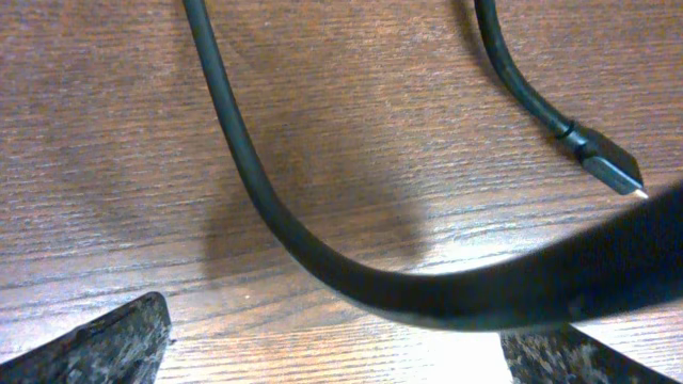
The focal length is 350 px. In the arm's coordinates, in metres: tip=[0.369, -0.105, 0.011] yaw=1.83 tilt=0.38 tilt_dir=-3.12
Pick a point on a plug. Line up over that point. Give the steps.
Plug: pixel (603, 158)
Where the gripper would land: (333, 285)
Error right in the image: about 0.090 m
Error up in the image: about 0.044 m
Image right, in the arm's axes = (cos(yaw), sin(yaw)) = (cos(1.83), sin(1.83)) = (-0.256, 0.967)
Image up, in the arm's axes = (-sin(yaw), cos(yaw)) = (-0.967, -0.256)
Move = error right * image right + error up * image up = 0.090 * (-0.256, 0.967) + 0.044 * (-0.967, -0.256) = (-0.066, 0.076) m
Goal = tip + move = (0.369, -0.105) + (-0.066, 0.076) = (0.303, -0.029) m
Distance to move = sqrt((-0.066)^2 + 0.076^2) = 0.101 m
Lined up before the move (within 0.02 m)? 0.101 >= 0.02, so no
